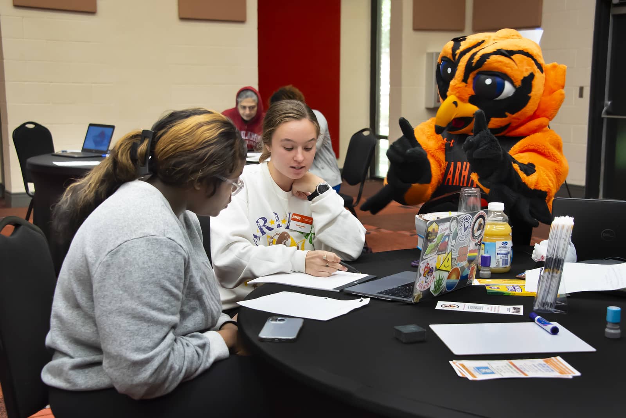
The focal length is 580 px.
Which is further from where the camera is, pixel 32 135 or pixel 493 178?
pixel 32 135

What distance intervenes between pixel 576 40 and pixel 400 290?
16.6ft

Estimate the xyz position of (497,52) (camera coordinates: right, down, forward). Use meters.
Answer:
(0.83, -0.70, 2.60)

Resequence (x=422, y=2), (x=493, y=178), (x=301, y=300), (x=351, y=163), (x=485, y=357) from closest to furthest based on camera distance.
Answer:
(x=485, y=357)
(x=301, y=300)
(x=493, y=178)
(x=351, y=163)
(x=422, y=2)

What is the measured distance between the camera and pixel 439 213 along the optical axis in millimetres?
1988

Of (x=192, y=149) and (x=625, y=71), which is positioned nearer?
(x=192, y=149)

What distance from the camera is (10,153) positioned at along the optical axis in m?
5.36

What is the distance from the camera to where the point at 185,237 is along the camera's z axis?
131cm

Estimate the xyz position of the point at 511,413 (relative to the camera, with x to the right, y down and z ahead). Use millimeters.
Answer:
(312, 321, 912)

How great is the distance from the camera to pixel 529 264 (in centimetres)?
183

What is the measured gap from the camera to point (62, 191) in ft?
11.7

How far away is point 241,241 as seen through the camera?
1.80 meters

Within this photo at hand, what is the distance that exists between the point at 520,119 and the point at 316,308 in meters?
1.62

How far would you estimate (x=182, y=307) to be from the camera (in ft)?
4.27

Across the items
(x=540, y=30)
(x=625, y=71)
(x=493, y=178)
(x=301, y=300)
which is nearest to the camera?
(x=301, y=300)

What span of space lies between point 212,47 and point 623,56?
393 cm

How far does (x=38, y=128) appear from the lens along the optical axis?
14.8ft

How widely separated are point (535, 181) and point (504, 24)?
453 centimetres

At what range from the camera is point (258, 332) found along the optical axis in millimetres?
1267

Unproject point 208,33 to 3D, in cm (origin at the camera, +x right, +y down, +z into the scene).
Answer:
(-104, -175, 579)

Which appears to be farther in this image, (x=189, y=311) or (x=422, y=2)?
(x=422, y=2)

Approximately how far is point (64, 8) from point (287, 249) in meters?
4.52

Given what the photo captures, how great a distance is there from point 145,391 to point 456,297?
80cm
